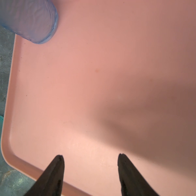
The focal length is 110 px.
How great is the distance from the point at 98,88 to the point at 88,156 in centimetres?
8.8

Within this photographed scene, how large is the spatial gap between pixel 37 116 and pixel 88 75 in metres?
0.106

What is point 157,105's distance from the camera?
0.129 meters

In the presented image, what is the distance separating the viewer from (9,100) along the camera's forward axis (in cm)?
18.5

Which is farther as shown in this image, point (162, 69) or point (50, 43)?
point (50, 43)

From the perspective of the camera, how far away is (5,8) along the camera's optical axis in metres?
0.108

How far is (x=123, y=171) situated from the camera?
0.271 ft

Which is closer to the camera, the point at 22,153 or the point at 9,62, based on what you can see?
the point at 22,153

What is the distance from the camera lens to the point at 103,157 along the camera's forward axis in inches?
5.69

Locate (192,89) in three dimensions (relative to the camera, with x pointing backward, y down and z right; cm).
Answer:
(-12.0, -0.8, 9.7)

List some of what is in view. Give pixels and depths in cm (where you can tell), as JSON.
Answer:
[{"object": "tall blue glass", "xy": [32, 20]}, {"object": "salmon-pink tray", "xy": [106, 76], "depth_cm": 14.6}]

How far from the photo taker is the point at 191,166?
0.119 meters

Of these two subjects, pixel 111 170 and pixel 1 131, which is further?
pixel 1 131

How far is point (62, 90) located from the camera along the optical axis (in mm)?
164

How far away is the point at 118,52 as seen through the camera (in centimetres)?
14.2

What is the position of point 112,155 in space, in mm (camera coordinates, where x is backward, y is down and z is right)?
(-142, 68, 17)

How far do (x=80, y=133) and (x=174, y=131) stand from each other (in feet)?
0.365

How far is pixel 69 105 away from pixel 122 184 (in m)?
0.108
